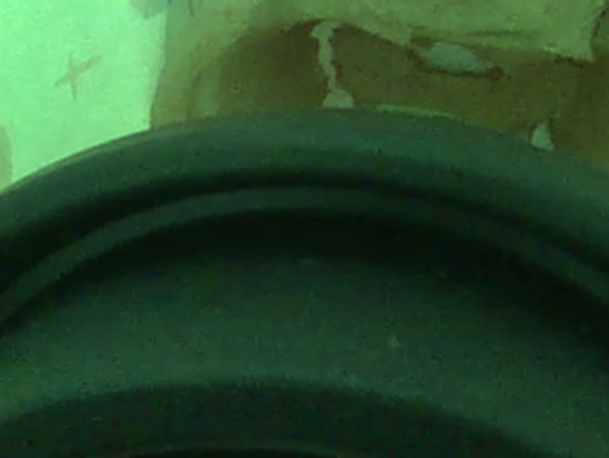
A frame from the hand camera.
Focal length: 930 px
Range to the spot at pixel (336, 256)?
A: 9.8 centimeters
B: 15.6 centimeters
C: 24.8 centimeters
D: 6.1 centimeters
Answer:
D: 6.1 centimeters
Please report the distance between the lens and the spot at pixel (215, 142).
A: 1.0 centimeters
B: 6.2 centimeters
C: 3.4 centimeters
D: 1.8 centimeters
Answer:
B: 6.2 centimeters
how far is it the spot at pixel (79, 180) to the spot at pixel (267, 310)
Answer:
1.8 centimeters
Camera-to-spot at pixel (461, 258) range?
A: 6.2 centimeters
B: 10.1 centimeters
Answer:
A: 6.2 centimeters
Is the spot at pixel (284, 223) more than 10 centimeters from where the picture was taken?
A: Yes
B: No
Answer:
B: No
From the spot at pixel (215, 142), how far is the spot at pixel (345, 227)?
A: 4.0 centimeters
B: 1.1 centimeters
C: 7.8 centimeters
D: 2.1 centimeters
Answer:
B: 1.1 centimeters
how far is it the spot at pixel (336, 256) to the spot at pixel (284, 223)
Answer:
0.5 centimeters
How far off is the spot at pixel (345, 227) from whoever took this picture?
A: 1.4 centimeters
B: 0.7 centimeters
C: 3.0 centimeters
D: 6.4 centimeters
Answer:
D: 6.4 centimeters
